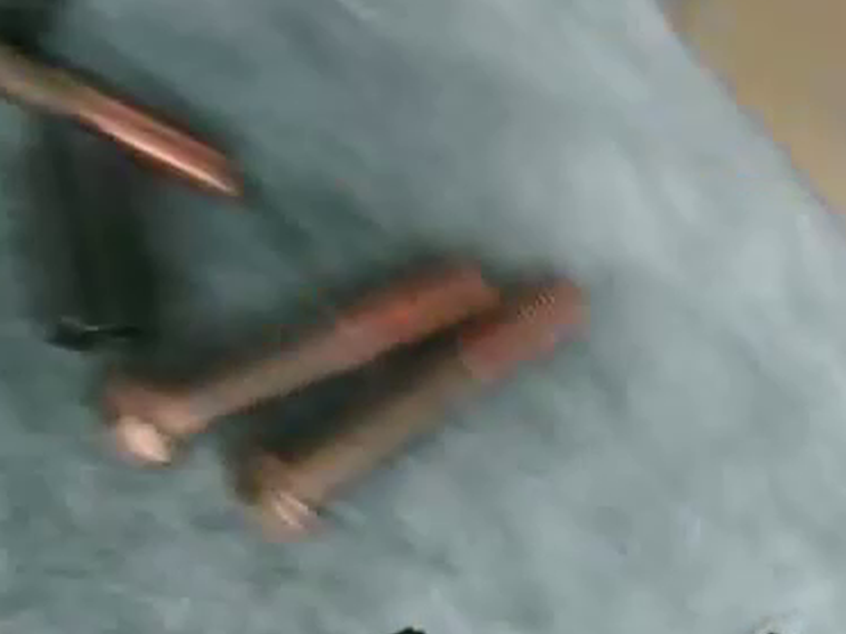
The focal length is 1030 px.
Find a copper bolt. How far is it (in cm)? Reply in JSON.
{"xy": [286, 493], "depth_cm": 18.0}
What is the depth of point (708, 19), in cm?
19.2
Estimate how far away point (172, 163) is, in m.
0.186
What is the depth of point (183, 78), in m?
0.191
